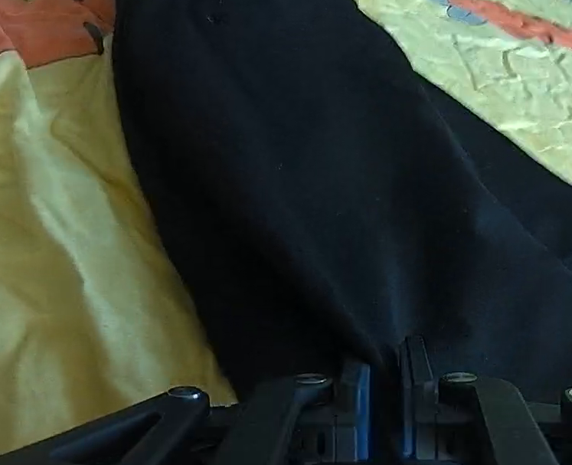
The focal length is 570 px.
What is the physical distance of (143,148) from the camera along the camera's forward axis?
8.22 inches

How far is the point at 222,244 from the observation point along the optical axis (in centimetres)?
17.2

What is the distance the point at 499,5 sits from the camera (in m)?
0.54

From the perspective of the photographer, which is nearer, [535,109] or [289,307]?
[289,307]

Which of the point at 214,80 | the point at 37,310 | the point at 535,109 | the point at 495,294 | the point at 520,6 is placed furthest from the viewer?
the point at 520,6

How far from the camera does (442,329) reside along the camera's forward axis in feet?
0.55

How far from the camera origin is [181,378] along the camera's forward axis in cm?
15.5

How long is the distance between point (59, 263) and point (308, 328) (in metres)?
0.08

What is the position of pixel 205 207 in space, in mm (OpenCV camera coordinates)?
(-25, -8, 179)

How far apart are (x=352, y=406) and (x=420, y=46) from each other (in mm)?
351

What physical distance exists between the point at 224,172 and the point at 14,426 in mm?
98

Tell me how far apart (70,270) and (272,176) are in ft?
0.23

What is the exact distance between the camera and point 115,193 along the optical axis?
0.642 feet

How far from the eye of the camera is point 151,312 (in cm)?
16.6

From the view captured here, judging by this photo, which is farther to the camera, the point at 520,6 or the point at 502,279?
the point at 520,6

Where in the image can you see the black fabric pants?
[361, 179]

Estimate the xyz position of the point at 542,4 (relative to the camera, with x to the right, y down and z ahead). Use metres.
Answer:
(0.317, -0.293, 0.633)

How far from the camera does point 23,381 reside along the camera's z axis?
0.14 m
